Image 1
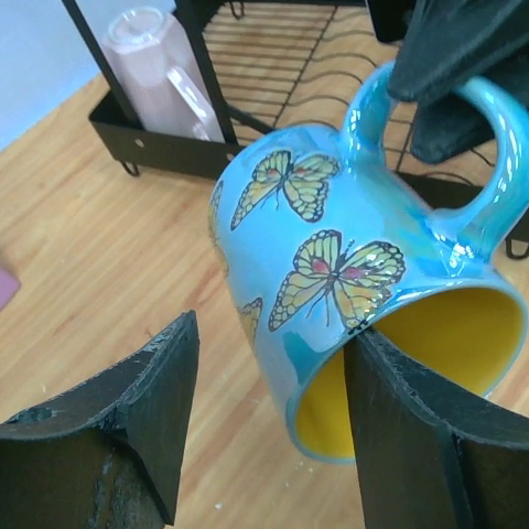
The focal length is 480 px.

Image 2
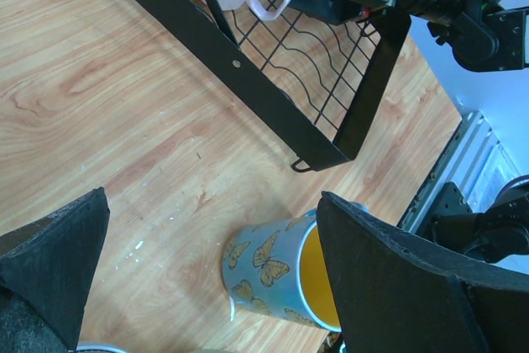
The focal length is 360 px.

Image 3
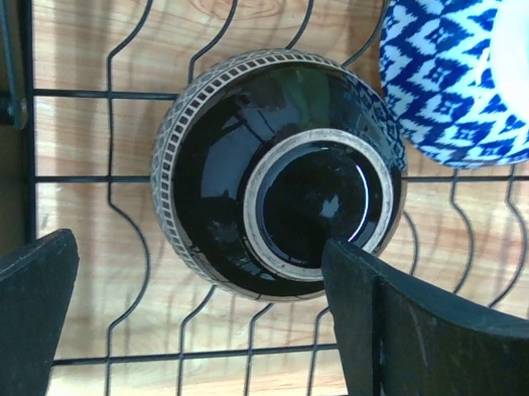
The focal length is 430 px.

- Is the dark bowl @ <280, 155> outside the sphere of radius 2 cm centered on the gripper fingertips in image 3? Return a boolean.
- True
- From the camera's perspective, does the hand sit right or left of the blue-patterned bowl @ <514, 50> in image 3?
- Left
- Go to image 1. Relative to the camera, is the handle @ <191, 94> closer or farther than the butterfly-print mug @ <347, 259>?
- Farther
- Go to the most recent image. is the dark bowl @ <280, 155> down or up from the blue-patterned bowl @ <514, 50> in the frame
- Down
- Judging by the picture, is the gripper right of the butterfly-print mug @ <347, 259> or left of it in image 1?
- Left
